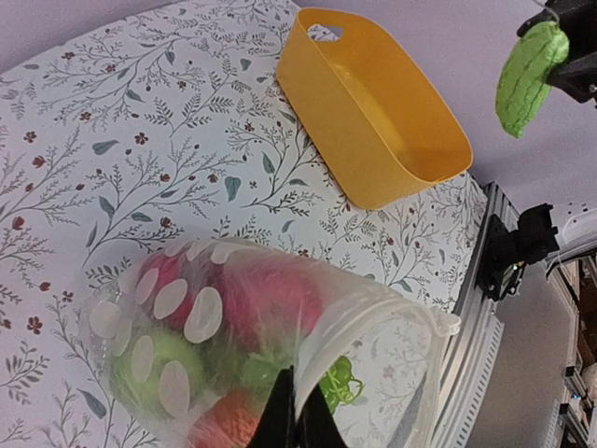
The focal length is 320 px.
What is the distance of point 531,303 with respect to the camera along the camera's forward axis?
567 mm

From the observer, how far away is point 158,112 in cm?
35.9

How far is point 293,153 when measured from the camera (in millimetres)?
424

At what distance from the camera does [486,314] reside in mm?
480

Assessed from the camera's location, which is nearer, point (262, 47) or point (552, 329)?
point (262, 47)

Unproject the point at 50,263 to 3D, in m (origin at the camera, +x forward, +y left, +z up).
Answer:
(0.245, 0.238, -0.042)

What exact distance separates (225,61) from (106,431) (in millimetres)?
499

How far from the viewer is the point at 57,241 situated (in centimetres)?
25.6

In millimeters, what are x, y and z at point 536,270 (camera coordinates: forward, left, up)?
(633, -604, -126)

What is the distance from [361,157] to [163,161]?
231 mm

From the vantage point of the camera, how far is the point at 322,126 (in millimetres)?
405

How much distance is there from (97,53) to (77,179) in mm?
209

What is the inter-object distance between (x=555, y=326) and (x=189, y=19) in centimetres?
105.7

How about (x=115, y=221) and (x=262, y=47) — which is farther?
(x=262, y=47)

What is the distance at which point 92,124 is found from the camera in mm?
314

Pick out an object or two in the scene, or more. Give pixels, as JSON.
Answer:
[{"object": "zipper strip", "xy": [373, 301]}]

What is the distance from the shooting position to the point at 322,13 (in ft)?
1.370
